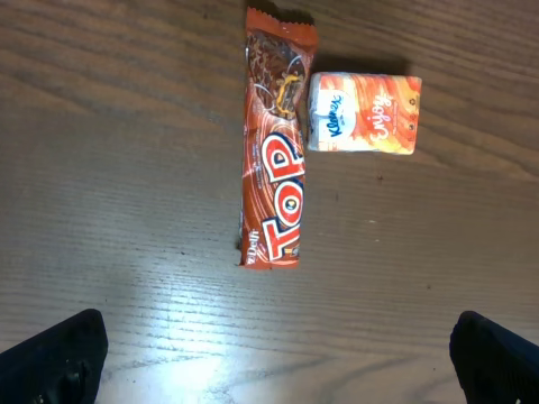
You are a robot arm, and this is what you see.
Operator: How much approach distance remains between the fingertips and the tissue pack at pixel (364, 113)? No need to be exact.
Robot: The tissue pack at pixel (364, 113): 17 centimetres.
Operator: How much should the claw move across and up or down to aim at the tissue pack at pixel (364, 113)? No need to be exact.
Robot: The move is 6 centimetres right and 2 centimetres up.
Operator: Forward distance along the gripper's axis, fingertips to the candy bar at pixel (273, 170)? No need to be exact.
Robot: 16 centimetres ahead.
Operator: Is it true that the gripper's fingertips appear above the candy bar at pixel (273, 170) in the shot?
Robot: No.
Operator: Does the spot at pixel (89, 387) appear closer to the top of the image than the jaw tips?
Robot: No.
